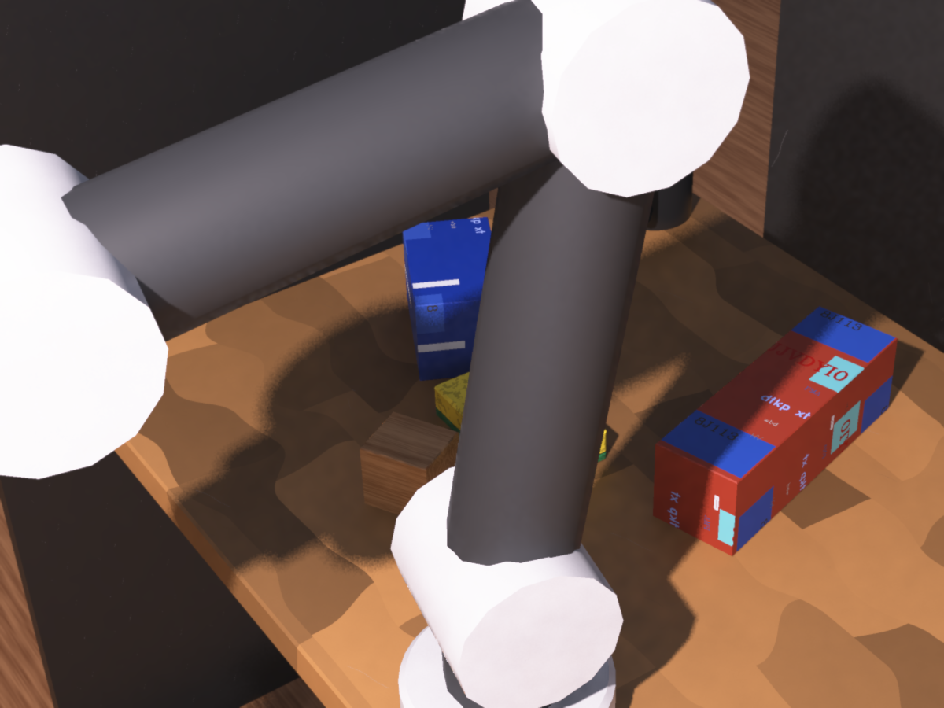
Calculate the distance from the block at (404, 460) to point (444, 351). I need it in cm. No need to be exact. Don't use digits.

Sixteen centimetres.

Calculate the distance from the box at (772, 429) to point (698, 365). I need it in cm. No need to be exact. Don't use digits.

Seventeen centimetres.

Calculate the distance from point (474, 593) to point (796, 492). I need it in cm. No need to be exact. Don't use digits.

Thirty-five centimetres.

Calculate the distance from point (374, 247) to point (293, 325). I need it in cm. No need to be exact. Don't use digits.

Forty-three centimetres.

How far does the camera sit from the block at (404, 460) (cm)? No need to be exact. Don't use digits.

One hundred seventeen centimetres.

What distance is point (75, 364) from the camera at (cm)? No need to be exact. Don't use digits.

Sixty-nine centimetres.

